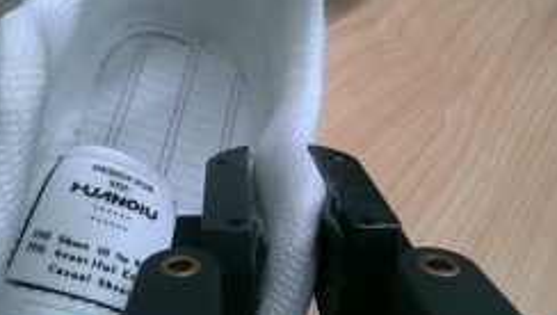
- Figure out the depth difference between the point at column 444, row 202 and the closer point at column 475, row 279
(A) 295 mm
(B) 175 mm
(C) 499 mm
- (B) 175 mm
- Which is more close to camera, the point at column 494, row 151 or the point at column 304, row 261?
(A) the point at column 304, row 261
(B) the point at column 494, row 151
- (A) the point at column 304, row 261
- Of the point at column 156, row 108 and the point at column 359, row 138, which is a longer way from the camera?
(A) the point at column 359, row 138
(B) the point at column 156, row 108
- (A) the point at column 359, row 138
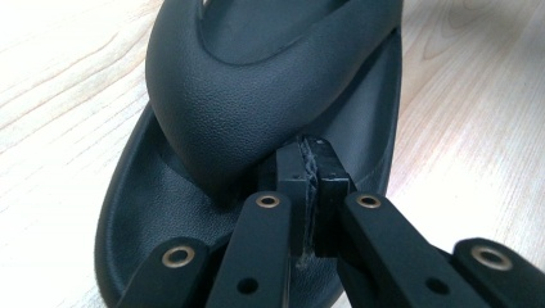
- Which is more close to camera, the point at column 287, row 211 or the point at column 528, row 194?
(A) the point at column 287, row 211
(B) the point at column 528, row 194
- (A) the point at column 287, row 211
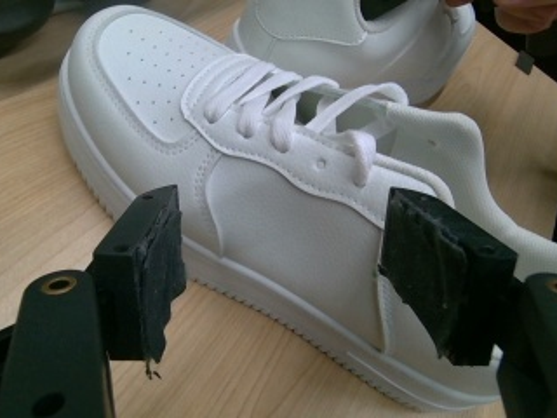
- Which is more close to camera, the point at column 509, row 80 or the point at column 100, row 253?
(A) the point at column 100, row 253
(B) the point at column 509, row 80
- (A) the point at column 100, row 253
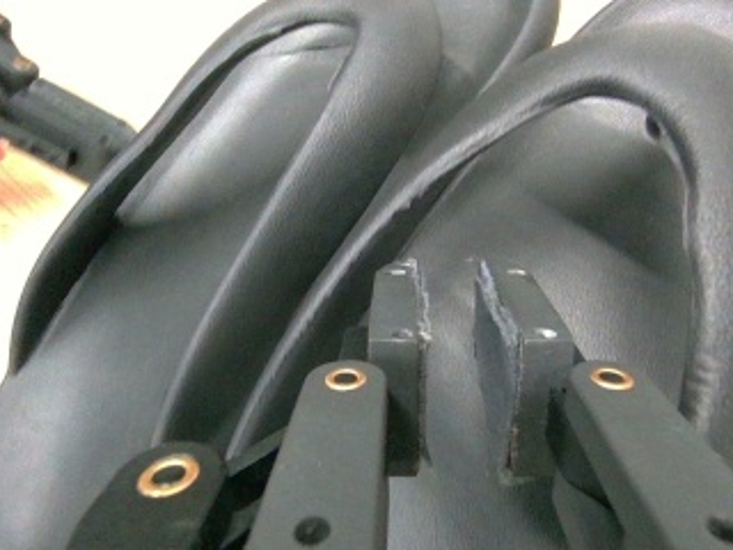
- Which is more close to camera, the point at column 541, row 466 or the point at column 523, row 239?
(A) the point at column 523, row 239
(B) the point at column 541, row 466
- (B) the point at column 541, row 466
